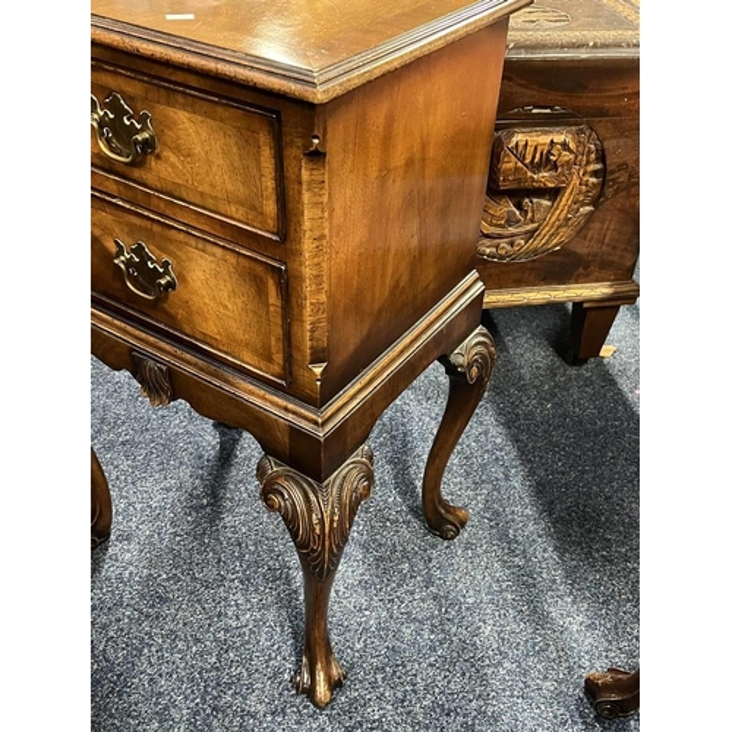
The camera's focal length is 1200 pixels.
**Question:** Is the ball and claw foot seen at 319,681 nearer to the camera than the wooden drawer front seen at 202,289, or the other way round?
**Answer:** the wooden drawer front

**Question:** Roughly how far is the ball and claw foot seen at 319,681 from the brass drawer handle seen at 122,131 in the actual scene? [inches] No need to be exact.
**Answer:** 30 in

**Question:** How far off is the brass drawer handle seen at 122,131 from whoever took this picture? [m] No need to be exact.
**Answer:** 1.26 m

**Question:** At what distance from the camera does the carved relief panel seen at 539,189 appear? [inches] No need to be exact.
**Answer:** 75 in

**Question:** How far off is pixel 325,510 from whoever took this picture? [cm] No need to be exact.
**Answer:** 136 cm

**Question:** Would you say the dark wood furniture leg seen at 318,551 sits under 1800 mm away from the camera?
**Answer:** yes

